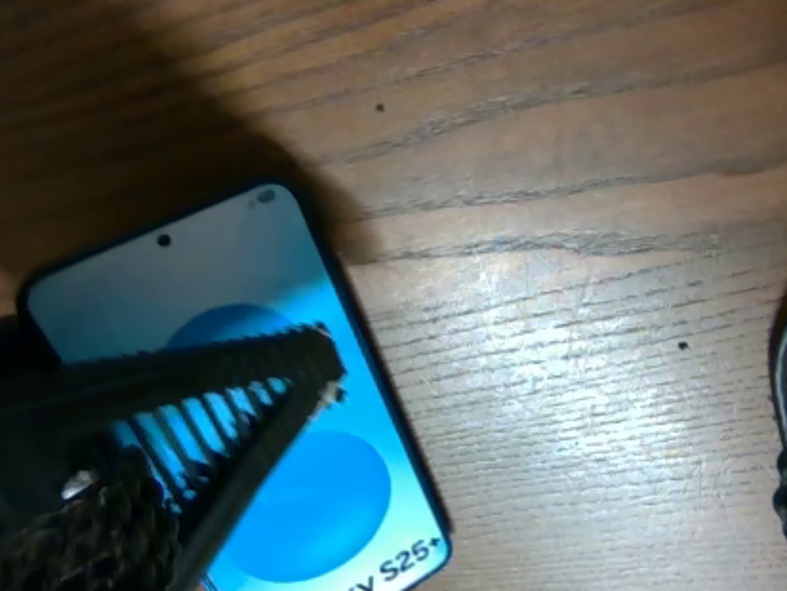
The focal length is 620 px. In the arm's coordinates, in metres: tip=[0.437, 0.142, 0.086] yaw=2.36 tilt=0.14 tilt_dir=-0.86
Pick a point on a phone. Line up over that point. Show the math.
Phone: pixel (231, 273)
Going straight down, the gripper lands at: (497, 262)
Gap right in the image ≈ -0.072 m
Gap up in the image ≈ 0.000 m
Image right, in the arm's axes = (cos(yaw), sin(yaw)) = (cos(2.36), sin(2.36)) = (-0.710, 0.704)
Image up, in the arm's axes = (-sin(yaw), cos(yaw)) = (-0.704, -0.710)
Move = gap right · image right + gap up · image up = -0.072 · (-0.710, 0.704) + 0.000 · (-0.704, -0.710) = (0.051, -0.051) m
Target = tip + move = (0.437, 0.142) + (0.051, -0.051) = (0.488, 0.091) m
Distance to move = √(0.051² + (-0.051)²) = 0.072 m
Lined up to begin with (within 0.02 m)? 0.072 ≥ 0.02, so no
